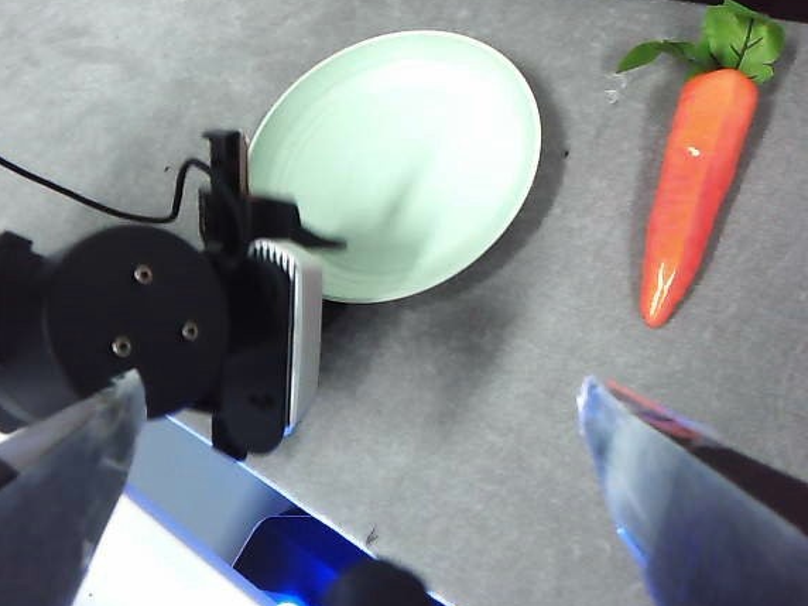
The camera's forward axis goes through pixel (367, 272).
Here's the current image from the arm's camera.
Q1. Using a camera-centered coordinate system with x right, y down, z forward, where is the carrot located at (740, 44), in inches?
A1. 8.0, -4.9, 13.6

